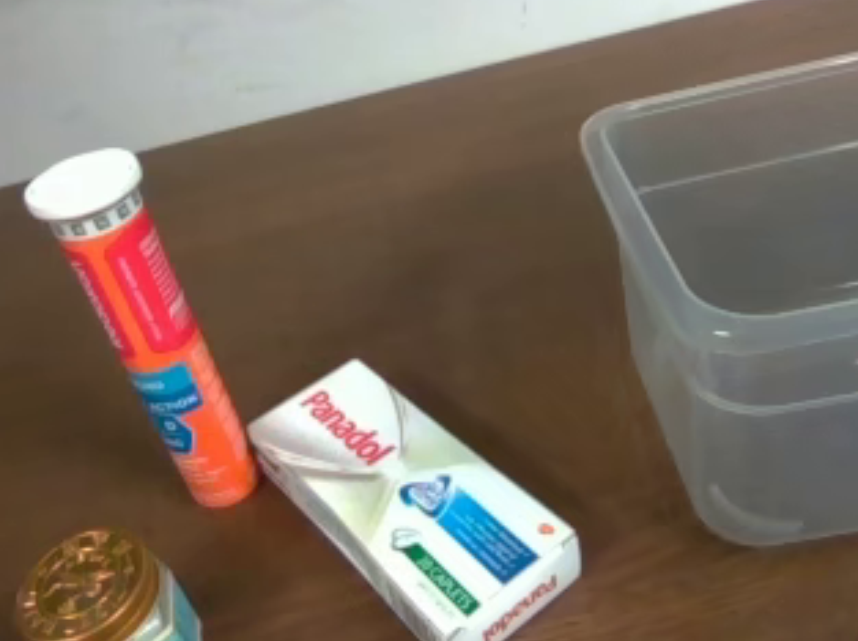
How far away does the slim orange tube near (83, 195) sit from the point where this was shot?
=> ~25.5 cm.
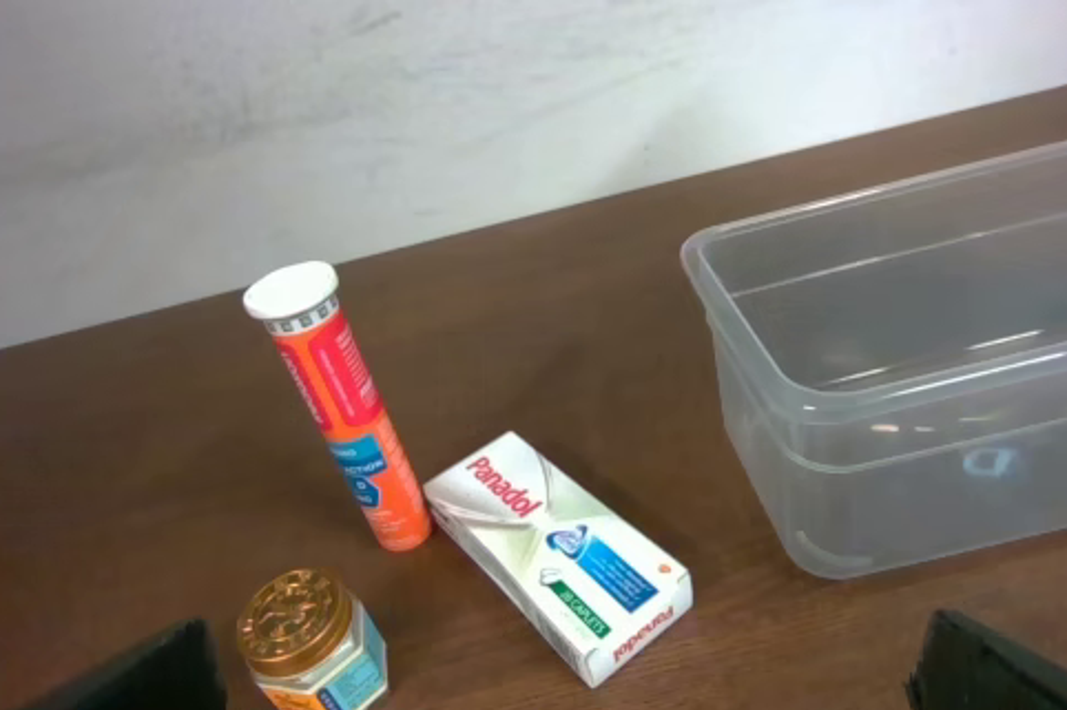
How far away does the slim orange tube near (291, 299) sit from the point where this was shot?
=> ~25.5 cm.
